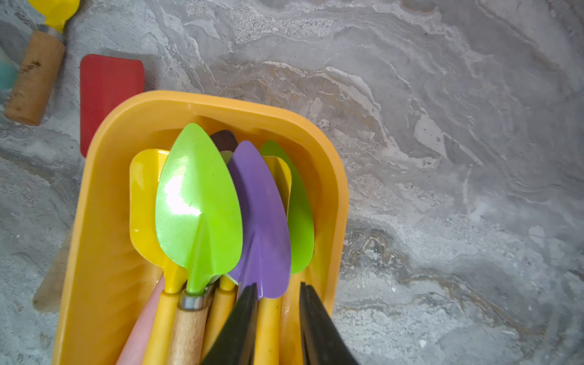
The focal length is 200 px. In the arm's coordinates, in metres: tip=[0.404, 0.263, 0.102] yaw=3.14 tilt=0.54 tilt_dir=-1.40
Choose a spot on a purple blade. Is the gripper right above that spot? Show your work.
Purple blade: pixel (263, 221)
Going straight down, the gripper lands at: (287, 269)
Offset right in the picture ≈ -0.014 m
Offset up in the picture ≈ 0.028 m
Picture right, in the arm's axes = (cos(yaw), sin(yaw)) = (cos(3.14), sin(3.14)) = (-1.000, 0.002)
Picture up, in the arm's axes = (-sin(yaw), cos(yaw)) = (-0.002, -1.000)
Move = offset right · picture right + offset up · picture up = -0.014 · (-1.000, 0.002) + 0.028 · (-0.002, -1.000) = (0.014, -0.028) m
Target = tip + move = (0.404, 0.263) + (0.014, -0.028) = (0.418, 0.235) m
Distance to move = √(0.014² + (-0.028)²) = 0.031 m
Lined up (within 0.02 m)? 0.031 ≥ 0.02, so no
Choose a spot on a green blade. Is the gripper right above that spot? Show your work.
Green blade: pixel (198, 208)
Going straight down, the gripper lands at: (287, 269)
Offset right in the picture ≈ -0.057 m
Offset up in the picture ≈ 0.036 m
Picture right, in the arm's axes = (cos(yaw), sin(yaw)) = (cos(3.14), sin(3.14)) = (-1.000, 0.002)
Picture up, in the arm's axes = (-sin(yaw), cos(yaw)) = (-0.002, -1.000)
Move = offset right · picture right + offset up · picture up = -0.057 · (-1.000, 0.002) + 0.036 · (-0.002, -1.000) = (0.057, -0.036) m
Target = tip + move = (0.404, 0.263) + (0.057, -0.036) = (0.461, 0.227) m
Distance to move = √(0.057² + (-0.036)²) = 0.067 m
Lined up (within 0.02 m)? 0.067 ≥ 0.02, so no
